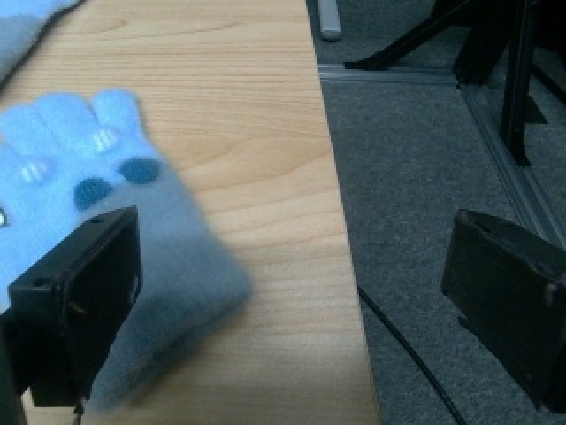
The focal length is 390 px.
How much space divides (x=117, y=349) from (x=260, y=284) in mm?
48

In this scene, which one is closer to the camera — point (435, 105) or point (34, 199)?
point (34, 199)

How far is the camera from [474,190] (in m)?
1.005

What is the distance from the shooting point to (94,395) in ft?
0.326

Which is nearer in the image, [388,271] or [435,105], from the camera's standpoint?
[388,271]

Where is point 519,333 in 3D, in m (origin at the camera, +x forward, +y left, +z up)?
(0.074, -0.043, -0.022)

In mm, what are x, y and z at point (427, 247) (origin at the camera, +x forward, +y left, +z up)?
(889, -322, -78)

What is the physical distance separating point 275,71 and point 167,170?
90 millimetres

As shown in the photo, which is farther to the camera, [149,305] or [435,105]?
[435,105]

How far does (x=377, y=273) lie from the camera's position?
2.759ft

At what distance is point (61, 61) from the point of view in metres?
0.190

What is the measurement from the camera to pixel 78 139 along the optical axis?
0.146 metres

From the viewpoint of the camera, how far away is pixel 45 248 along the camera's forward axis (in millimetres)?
117

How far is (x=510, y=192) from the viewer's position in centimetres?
101.1

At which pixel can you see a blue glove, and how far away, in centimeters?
[55,216], 12.4 centimeters

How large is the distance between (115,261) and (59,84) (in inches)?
5.71

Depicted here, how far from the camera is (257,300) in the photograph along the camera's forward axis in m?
0.124

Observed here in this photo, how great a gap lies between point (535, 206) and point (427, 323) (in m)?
0.458
